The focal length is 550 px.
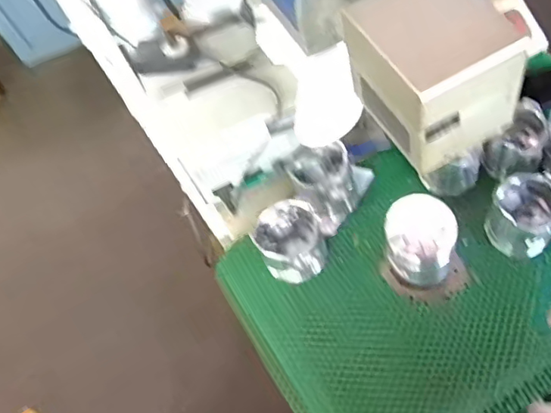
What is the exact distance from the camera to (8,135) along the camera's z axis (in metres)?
2.132

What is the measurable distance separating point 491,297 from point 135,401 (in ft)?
3.578

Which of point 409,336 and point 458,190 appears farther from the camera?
point 458,190

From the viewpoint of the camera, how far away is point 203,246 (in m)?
1.405

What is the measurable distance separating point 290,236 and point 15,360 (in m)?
1.201

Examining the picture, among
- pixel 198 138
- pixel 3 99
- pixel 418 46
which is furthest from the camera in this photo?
pixel 3 99

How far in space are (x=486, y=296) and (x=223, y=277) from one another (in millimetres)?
376

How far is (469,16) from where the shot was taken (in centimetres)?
41.3

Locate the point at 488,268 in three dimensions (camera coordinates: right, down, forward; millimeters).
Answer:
(298, 86, 721)

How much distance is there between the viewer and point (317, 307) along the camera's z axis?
30.00 inches

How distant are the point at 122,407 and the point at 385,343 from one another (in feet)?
3.301

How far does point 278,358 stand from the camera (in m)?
0.737

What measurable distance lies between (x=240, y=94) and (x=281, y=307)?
0.307m

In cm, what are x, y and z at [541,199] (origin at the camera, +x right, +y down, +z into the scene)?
(37.3, -1.1, 71.4)

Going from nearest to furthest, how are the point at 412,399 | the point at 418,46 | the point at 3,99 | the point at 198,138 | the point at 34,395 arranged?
the point at 418,46, the point at 412,399, the point at 198,138, the point at 34,395, the point at 3,99

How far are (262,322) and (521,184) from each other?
40.8 cm

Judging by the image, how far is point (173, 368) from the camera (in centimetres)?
148.8

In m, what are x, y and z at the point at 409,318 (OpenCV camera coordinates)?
(0.184, 0.153, 0.717)

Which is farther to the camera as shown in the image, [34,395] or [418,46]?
[34,395]

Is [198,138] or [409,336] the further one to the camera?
[198,138]

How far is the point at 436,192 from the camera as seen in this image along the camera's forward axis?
2.633ft

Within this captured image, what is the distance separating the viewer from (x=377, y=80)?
427 mm

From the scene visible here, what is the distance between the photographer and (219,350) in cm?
144.2
